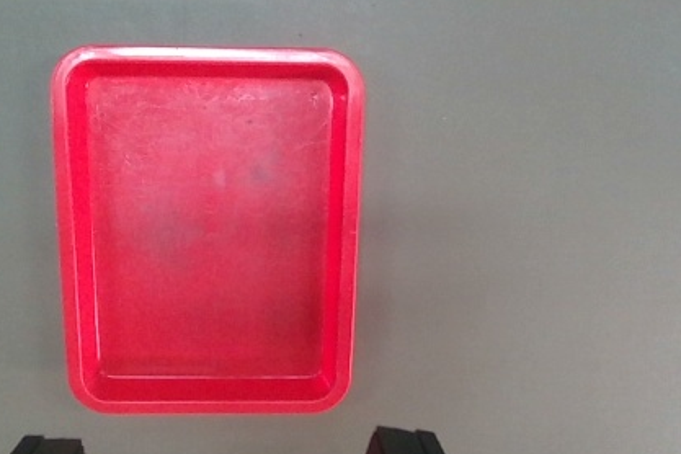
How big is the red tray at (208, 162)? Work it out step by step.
Physical span ≈ 32.9 cm
Edges: (208, 49), (208, 412)
Span in pixels = 412 − 49 = 363 px
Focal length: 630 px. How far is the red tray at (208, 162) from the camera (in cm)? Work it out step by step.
Distance from the camera = focal length × physical span ÷ span in pixels = 630 × 32.9 ÷ 363 = 57.1 cm
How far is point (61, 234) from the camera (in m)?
0.561
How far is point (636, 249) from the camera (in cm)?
60.7
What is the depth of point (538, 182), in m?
0.589
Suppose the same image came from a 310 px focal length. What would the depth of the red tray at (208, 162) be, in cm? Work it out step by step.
Distance from the camera = focal length × physical span ÷ span in pixels = 310 × 32.9 ÷ 363 = 28.1 cm
